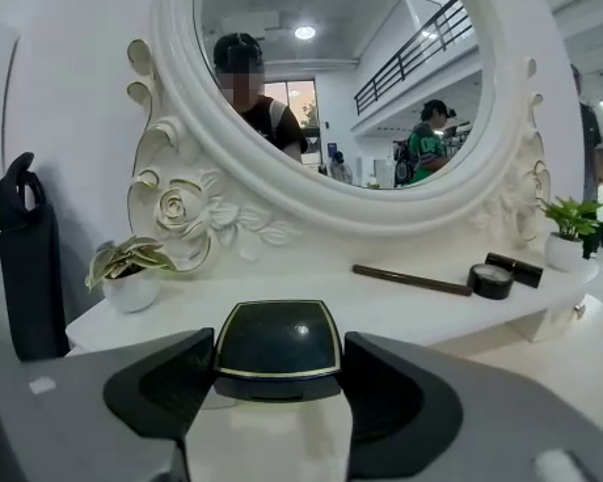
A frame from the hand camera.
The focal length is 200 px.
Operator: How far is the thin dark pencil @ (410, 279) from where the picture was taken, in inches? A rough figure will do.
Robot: I'd estimate 8 inches.
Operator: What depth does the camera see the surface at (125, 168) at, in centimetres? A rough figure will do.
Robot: I'd say 26 centimetres.
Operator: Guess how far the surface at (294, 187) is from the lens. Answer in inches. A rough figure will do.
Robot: It's about 8 inches away.
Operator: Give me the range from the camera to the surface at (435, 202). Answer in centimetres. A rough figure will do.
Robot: The depth is 20 centimetres.
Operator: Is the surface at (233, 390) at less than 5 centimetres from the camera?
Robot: No
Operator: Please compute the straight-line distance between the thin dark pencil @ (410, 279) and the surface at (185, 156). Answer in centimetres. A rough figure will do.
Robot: About 28 centimetres, straight-line.
